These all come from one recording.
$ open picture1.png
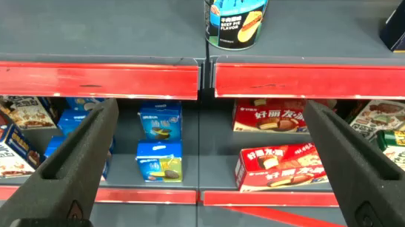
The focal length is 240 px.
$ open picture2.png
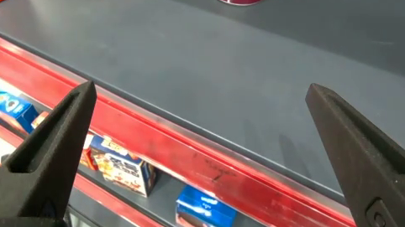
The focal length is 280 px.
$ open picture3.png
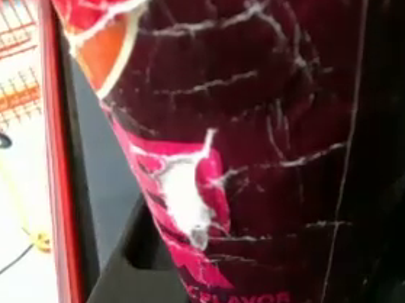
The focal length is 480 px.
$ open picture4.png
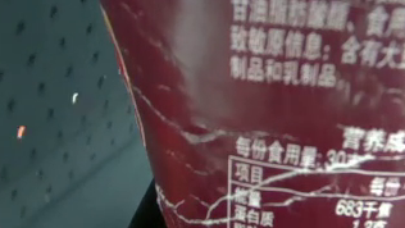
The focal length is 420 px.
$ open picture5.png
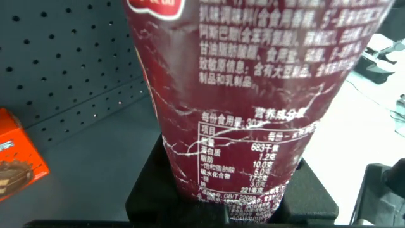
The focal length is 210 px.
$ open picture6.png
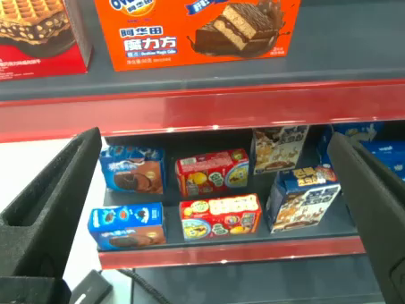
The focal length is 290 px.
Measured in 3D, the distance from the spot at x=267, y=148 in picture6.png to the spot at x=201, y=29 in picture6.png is 34.3 centimetres.
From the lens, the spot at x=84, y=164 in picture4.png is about 36.2 centimetres away.
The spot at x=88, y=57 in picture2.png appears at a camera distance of 25.4 centimetres.
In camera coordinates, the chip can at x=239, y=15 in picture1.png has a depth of 27.4 centimetres.
